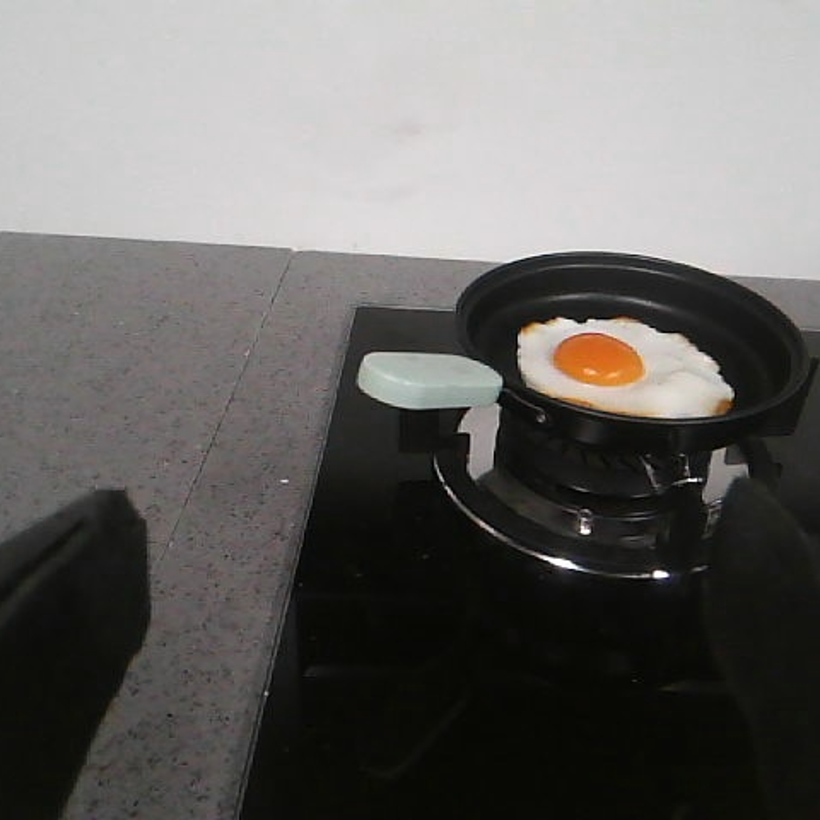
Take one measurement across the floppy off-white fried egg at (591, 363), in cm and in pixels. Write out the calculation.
True size: about 9.4 cm
Edge pixels: (518, 358), (717, 373)
Size in the image = sqrt((717 - 518)^2 + (373 - 358)^2) = 200 px
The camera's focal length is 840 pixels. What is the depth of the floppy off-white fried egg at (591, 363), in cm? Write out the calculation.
Depth = focal length * true size / size in the image = 840 * 9.4 / 200 = 39.5 cm
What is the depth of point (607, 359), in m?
0.395
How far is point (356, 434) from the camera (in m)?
0.462
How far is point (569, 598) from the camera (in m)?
0.364
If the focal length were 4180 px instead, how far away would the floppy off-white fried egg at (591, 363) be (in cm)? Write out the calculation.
Depth = focal length * true size / size in the image = 4180 * 9.4 / 200 = 196.5 cm
